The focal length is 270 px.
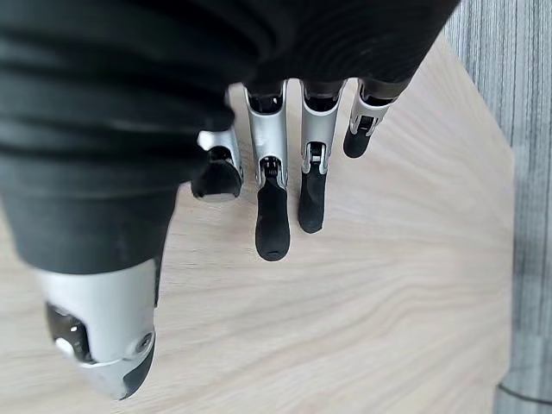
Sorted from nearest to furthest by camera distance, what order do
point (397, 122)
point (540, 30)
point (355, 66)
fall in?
point (355, 66) < point (397, 122) < point (540, 30)

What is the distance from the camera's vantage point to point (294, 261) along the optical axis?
0.209m

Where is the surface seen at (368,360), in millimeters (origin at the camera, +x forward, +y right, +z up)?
(270, 105, -140)

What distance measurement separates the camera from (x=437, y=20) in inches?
2.39

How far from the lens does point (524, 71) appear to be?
1.923 feet

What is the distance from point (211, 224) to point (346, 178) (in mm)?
139

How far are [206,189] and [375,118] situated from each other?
0.095 m

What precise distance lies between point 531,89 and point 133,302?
0.858m

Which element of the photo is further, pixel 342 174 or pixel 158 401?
pixel 342 174

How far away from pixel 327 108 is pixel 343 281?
0.164 m

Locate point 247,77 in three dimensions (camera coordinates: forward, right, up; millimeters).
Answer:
(64, -4, 33)

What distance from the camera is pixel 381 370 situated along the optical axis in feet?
0.931

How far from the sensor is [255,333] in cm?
18.7

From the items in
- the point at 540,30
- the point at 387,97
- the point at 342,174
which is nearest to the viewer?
the point at 387,97

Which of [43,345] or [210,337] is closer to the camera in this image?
[43,345]

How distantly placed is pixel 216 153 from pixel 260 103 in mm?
31

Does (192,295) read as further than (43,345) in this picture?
Yes

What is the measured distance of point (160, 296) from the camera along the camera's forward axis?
0.148 meters

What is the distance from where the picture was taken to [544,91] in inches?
22.17

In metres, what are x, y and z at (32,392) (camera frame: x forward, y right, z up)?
(0.113, -0.097, -0.073)

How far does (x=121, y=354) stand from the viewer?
66 millimetres

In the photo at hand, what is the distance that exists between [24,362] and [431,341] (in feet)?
1.360

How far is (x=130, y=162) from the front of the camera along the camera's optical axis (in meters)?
0.047
